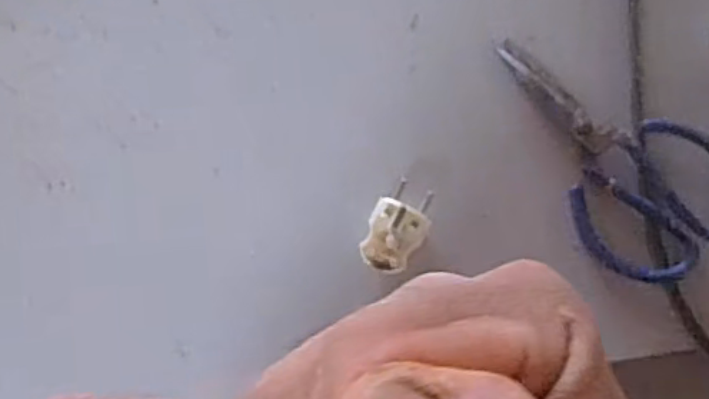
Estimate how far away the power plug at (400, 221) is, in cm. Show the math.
Edge pixels: (406, 180), (365, 264)
Real size ≈ 6.1 cm
Size in the image = √((406 - 365)² + (264 - 180)²) = 93 px
Focal length ≈ 800 px
Distance = focal length × real size / size in the image = 800 × 6.1 / 93 = 52.5 cm
